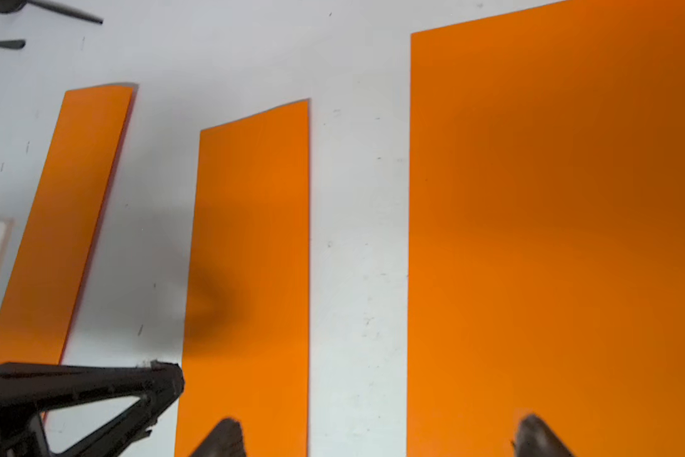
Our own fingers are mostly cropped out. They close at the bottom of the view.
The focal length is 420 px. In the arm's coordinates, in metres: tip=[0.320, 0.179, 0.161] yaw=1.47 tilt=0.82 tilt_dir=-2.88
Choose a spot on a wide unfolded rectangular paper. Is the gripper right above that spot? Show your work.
Wide unfolded rectangular paper: at (617, 217)
Where the gripper would land: (476, 377)
Error right in the picture ~ 0.079 m
Error up in the picture ~ 0.077 m
Picture right, in the arm's axes = (cos(yaw), sin(yaw)) = (cos(1.47), sin(1.47)) = (0.101, 0.995)
Picture up, in the arm's axes = (-sin(yaw), cos(yaw)) = (-0.995, 0.101)
Move = error right * picture right + error up * picture up = 0.079 * (0.101, 0.995) + 0.077 * (-0.995, 0.101) = (-0.069, 0.086) m
New position = tip + move = (0.320, 0.179) + (-0.069, 0.086) = (0.251, 0.265) m
Length of the move = sqrt((-0.069)**2 + 0.086**2) = 0.110 m
Lined up (within 0.02 m)? 0.110 >= 0.02, so no
